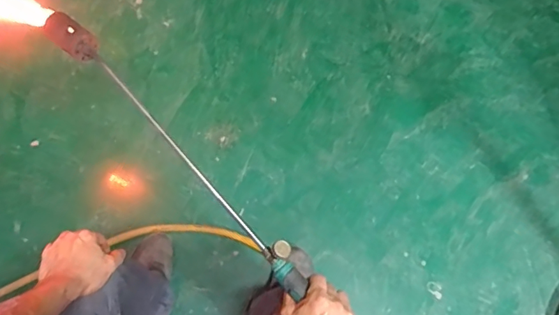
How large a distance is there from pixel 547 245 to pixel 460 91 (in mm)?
446

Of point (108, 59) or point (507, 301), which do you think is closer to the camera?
point (507, 301)

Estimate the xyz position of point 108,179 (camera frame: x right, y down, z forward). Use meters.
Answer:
(-0.450, 0.059, 1.206)

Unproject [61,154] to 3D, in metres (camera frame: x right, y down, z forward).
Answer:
(-0.589, -0.008, 1.227)

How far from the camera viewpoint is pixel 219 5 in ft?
4.673

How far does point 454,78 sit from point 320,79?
1.226ft

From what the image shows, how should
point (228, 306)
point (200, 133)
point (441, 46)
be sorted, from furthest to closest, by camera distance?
point (441, 46)
point (200, 133)
point (228, 306)

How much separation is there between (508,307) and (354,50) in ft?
2.488

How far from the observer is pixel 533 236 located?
125.0 cm

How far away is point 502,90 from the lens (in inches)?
54.61

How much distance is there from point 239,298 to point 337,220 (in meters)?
0.309

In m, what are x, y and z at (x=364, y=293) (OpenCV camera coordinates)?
(0.196, 0.321, 1.159)

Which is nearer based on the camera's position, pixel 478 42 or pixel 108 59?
pixel 108 59

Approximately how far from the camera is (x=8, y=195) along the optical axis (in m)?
1.180

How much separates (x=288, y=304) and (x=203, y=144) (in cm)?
68.9

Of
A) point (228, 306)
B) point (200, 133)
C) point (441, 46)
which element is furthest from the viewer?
point (441, 46)

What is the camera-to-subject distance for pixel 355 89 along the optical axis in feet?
4.419

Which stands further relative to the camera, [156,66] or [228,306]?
[156,66]

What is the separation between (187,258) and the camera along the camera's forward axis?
1.141 m

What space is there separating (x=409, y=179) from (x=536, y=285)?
37.3cm

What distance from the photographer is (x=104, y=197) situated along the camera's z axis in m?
1.194

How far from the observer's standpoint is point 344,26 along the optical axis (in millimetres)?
1425

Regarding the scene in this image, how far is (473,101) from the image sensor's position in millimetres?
1372
